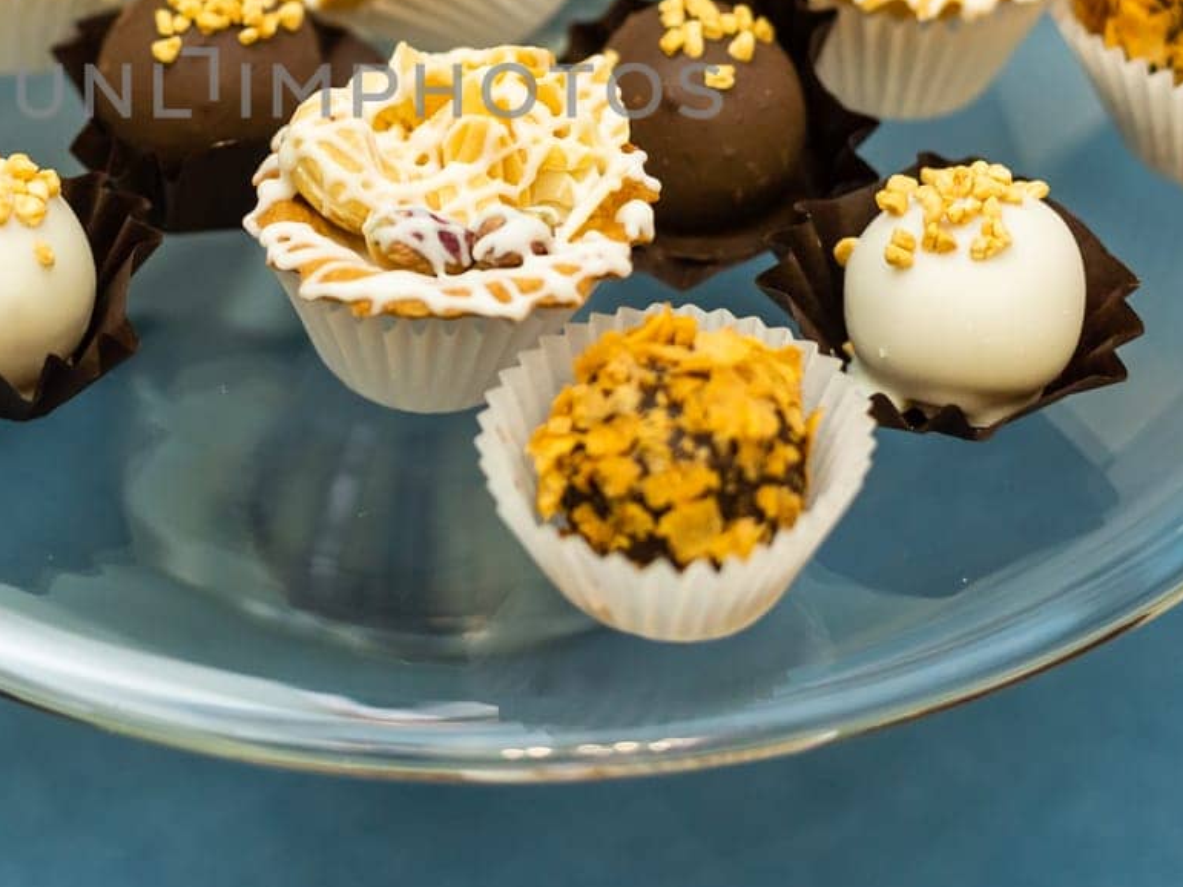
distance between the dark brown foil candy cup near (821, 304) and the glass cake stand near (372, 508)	0.067 metres
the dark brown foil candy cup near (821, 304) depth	0.523 metres
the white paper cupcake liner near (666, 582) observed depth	0.476 metres
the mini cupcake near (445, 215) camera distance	0.511 metres
